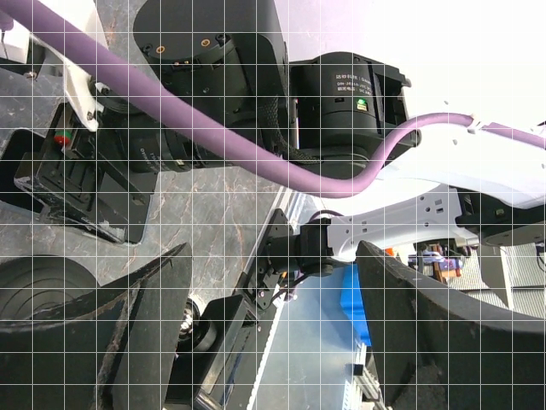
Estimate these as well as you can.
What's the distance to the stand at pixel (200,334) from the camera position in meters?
Maybe 0.202 meters.
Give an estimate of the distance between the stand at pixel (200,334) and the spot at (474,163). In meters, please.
I'd say 0.228 meters.
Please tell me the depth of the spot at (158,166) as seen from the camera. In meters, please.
About 0.240 meters.
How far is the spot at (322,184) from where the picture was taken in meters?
Roughly 0.119 meters.
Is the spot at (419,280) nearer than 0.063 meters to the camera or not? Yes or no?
No
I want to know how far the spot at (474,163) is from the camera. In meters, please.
Depth: 0.249 meters.
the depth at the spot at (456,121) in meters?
Depth: 0.237 meters.
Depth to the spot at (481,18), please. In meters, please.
That's 0.553 meters.
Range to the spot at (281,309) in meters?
Estimated at 0.620 meters.
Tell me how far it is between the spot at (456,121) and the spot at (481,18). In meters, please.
Around 0.458 meters.
